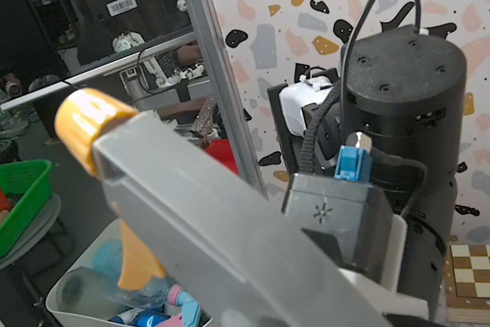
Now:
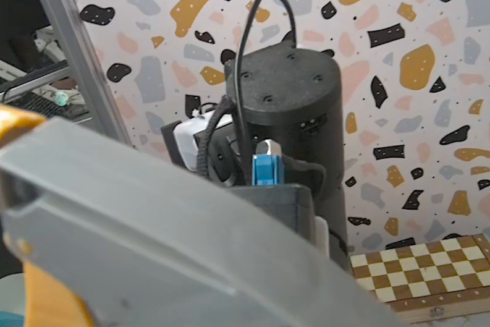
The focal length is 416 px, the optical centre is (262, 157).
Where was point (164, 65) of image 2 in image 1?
[278, 33]
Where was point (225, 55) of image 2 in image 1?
[339, 25]
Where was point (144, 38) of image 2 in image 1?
[261, 6]
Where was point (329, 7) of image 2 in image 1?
out of view
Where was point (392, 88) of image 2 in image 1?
out of view
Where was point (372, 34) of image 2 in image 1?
out of view
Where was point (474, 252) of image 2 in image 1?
out of view
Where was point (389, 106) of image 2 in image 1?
out of view
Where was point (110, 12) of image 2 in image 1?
out of view
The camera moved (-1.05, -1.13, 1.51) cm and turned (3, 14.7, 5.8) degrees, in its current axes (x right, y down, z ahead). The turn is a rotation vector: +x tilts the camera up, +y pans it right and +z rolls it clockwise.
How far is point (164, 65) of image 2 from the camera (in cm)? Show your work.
In image 1: (278, 33)
Lens distortion: small, but non-square pixels can throw off triangulation
Depth by eye ≈ 62.9 cm
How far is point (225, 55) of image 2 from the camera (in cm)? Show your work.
In image 1: (339, 25)
Lens distortion: small, but non-square pixels can throw off triangulation
Depth by eye ≈ 62.6 cm
